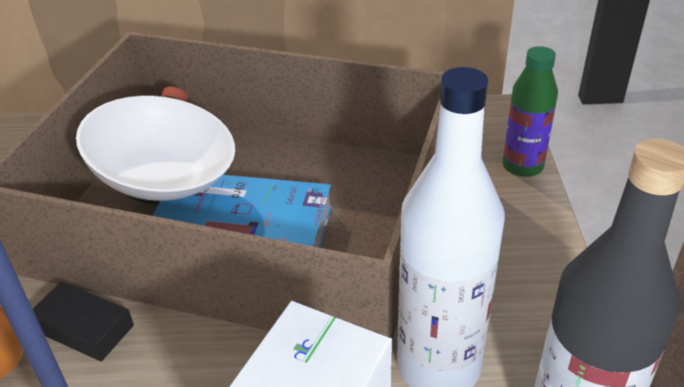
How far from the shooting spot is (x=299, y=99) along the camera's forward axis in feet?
2.957

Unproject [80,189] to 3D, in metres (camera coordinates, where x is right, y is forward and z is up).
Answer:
(-0.300, 0.863, 0.004)

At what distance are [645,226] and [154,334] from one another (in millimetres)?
466

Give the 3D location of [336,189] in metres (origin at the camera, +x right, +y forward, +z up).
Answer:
(-0.006, 0.863, 0.005)

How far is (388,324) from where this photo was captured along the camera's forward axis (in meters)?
0.659

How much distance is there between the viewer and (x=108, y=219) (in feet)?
2.214

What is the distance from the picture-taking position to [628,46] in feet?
6.571

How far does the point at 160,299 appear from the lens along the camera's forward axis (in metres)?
0.733

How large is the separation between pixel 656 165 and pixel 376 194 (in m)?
0.461

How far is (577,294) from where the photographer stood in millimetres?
481

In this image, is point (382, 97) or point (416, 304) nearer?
point (416, 304)

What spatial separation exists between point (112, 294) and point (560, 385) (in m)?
0.444

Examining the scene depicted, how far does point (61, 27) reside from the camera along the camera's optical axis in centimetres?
112.7

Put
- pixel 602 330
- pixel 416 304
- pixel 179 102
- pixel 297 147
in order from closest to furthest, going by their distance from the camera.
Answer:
pixel 602 330, pixel 416 304, pixel 179 102, pixel 297 147

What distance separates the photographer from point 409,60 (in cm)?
117.7

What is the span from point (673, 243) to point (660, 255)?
137.5 cm

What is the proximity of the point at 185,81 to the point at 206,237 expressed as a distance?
0.342 meters

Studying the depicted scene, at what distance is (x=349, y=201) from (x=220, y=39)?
432mm

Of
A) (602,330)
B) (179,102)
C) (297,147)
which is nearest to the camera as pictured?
(602,330)

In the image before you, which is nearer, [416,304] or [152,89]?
[416,304]

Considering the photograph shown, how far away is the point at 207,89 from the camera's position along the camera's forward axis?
0.933 m

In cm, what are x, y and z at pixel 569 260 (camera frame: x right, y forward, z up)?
(23.4, 77.2, -6.8)
